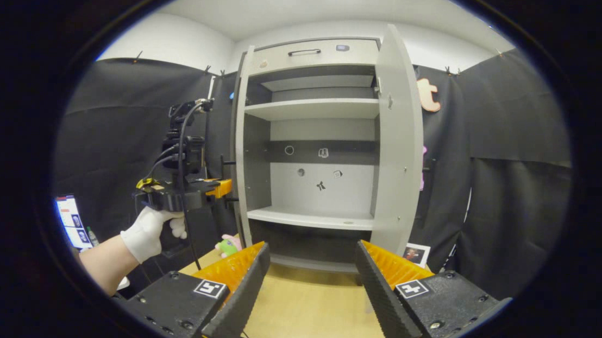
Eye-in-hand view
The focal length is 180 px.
Compute the depth of the wooden floor at (309, 310) in camera coordinates. I need it in cm.
Approximately 45.0 cm
Distance of point (388, 187) from the lens in cm?
Approximately 37.3 cm
Which sits further from the lens, point (317, 295) or point (208, 155)?
Point (208, 155)
The wooden floor at (309, 310) to point (215, 110), how far in cm?
Approximately 143.5 cm
